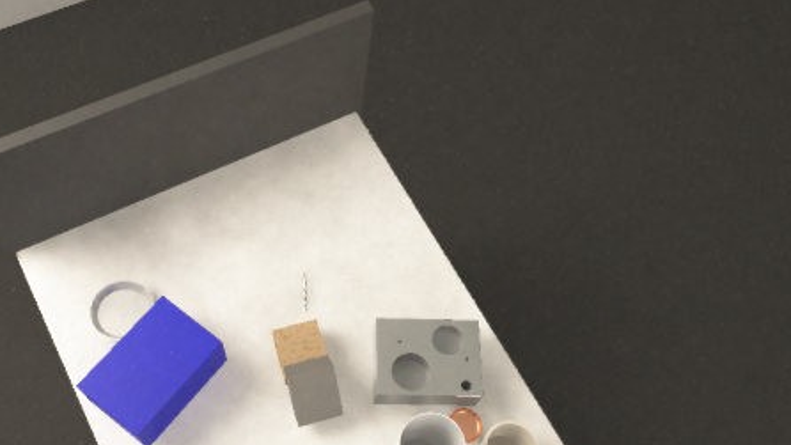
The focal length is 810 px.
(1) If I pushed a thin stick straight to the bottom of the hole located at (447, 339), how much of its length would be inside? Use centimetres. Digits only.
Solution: 2.3
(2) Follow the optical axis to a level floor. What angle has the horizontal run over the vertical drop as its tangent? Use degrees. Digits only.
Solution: 28
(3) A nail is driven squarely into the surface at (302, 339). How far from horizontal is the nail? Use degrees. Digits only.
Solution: 90
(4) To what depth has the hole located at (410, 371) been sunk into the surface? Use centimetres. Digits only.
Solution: 3.1
